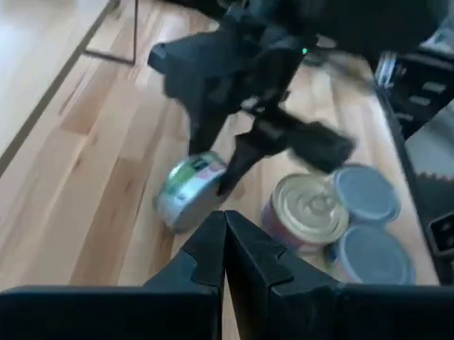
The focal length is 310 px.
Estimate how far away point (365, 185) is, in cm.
38.2
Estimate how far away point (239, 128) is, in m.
0.448
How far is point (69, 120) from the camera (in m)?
0.395
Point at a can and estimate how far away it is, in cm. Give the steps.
Position in the image: (305, 213)
Endpoints: (276, 185), (333, 242)
Size in the image = √((333 - 276)² + (242 - 185)²) = 81 px
Physical size ≈ 8.3 cm
Depth = focal length × physical size / size in the image = 310 × 8.3 / 81 = 31.8 cm
